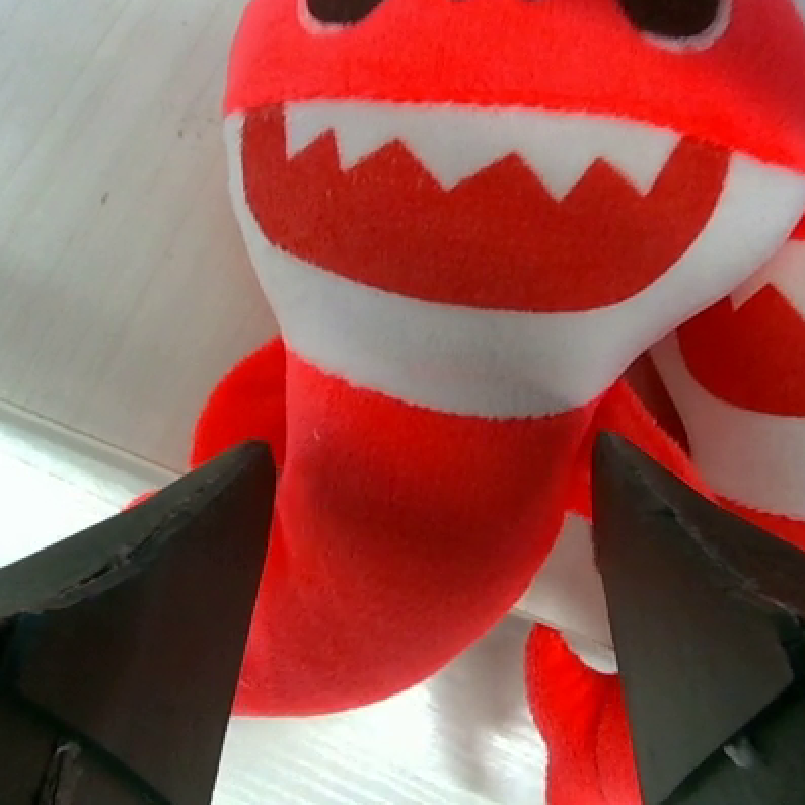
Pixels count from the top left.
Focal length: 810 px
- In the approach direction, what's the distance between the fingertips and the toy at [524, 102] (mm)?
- About 30 mm along the axis.
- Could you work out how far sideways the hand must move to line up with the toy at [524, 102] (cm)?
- Approximately 1.6 cm to the right.
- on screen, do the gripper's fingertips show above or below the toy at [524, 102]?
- In the photo, the gripper's fingertips are below the toy at [524, 102].
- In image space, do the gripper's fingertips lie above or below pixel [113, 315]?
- In the photo, the gripper's fingertips are below pixel [113, 315].
